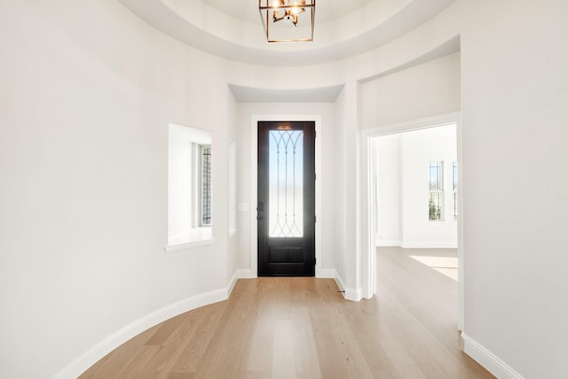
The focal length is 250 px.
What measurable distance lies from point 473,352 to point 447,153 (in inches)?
210

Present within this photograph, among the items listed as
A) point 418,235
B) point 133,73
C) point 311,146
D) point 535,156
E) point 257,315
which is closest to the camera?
point 535,156

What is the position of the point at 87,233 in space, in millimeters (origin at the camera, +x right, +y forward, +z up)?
(-1501, 1947, -337)

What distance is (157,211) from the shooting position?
8.65ft

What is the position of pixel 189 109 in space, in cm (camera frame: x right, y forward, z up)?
(-111, 296, 94)

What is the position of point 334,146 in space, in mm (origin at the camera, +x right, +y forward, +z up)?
(806, 4018, 692)

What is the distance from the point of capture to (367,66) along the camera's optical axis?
3093 mm

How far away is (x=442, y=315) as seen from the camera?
2836 millimetres

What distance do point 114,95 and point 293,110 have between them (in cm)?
250

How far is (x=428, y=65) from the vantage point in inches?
104

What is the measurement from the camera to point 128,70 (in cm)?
232

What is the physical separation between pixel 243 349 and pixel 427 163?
5.96m

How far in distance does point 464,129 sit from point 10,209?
3237mm

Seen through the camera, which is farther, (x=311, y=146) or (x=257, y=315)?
(x=311, y=146)

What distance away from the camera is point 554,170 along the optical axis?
1.49 metres

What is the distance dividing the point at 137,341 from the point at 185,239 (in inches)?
44.4

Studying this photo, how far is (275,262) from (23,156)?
326cm

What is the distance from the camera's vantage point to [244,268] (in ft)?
13.4

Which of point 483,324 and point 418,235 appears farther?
point 418,235

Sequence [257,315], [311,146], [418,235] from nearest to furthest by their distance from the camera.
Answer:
[257,315] → [311,146] → [418,235]

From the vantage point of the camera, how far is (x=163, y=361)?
2.06 meters

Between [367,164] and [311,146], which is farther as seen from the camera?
[311,146]

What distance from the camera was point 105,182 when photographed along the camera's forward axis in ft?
6.87
